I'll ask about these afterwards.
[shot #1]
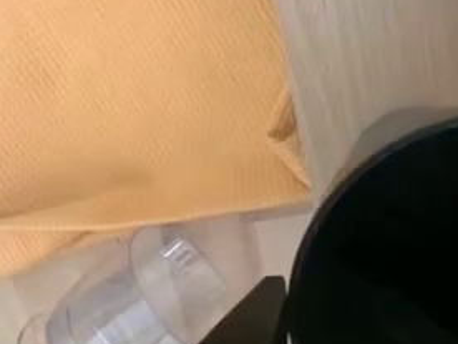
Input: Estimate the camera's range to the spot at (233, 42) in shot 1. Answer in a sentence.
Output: The depth is 10 inches.
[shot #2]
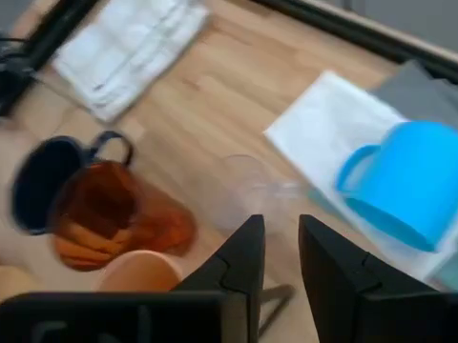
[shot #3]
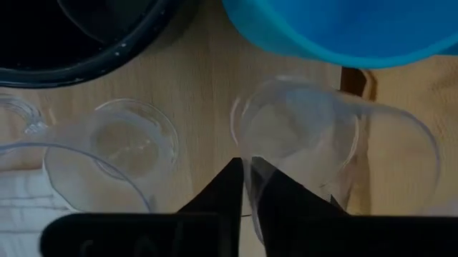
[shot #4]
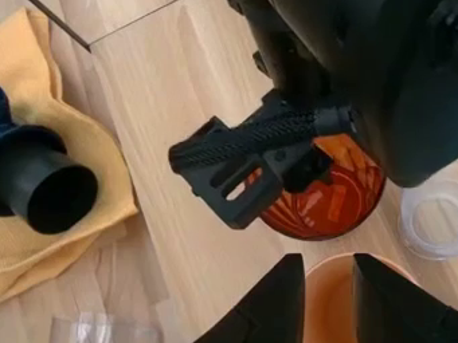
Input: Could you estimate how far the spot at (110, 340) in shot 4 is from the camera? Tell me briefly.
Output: Approximately 17 inches.
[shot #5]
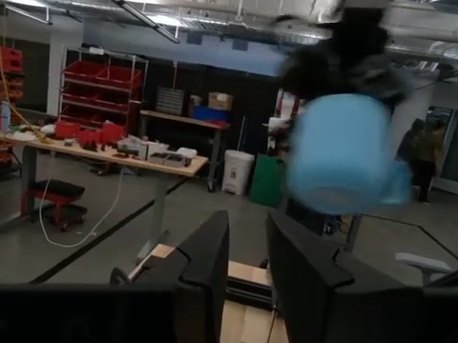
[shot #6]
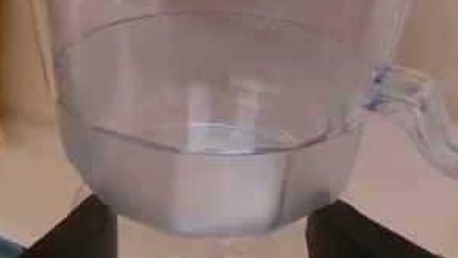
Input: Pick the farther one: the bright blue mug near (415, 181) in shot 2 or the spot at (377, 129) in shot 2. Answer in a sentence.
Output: I think the spot at (377, 129) in shot 2.
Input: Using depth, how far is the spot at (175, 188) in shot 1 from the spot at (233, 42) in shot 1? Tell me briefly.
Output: Best guess: 3 inches.
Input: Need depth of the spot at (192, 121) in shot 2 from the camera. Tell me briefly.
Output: Looks like 17 inches.
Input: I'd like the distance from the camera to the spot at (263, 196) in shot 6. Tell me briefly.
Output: 4 inches or so.
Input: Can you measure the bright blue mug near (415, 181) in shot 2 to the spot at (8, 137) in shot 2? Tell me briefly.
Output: Straight line: 26 inches.
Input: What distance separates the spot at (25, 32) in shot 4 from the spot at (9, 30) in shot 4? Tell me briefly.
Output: About 1 inch apart.
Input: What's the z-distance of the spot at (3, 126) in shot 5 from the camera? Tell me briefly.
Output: About 91 inches from the camera.
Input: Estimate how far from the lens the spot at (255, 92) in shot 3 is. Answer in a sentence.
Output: I'd say 6 inches.
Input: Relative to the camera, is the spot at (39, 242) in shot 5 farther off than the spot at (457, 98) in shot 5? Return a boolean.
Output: False
